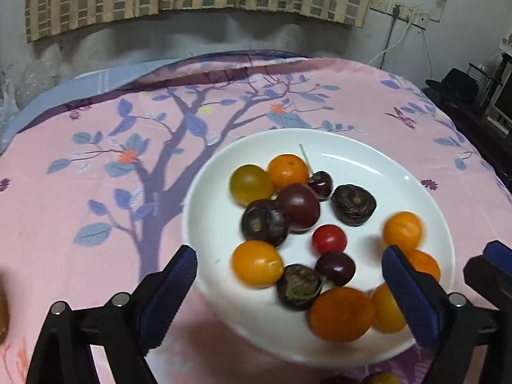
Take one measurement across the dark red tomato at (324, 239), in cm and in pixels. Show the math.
Actual size ≈ 2.9 cm
Edge pixels: (311, 241), (346, 236)
Size in pixels = √((346 - 311)² + (241 - 236)²) = 35 px
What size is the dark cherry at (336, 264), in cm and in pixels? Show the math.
Actual size ≈ 2.3 cm
Edge pixels: (327, 279), (345, 253)
Size in pixels = √((345 - 327)² + (279 - 253)²) = 32 px
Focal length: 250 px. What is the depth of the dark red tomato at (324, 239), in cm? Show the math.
Depth = focal length × actual size / size in pixels = 250 × 2.9 / 35 = 20.7 cm
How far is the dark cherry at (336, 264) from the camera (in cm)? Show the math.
Depth = focal length × actual size / size in pixels = 250 × 2.3 / 32 = 18.0 cm
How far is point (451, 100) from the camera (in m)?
0.94
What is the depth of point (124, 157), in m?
0.26
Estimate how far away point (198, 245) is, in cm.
17.6
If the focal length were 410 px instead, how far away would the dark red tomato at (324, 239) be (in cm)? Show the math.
Depth = focal length × actual size / size in pixels = 410 × 2.9 / 35 = 34.0 cm
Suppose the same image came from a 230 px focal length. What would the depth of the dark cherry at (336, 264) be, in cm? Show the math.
Depth = focal length × actual size / size in pixels = 230 × 2.3 / 32 = 16.5 cm
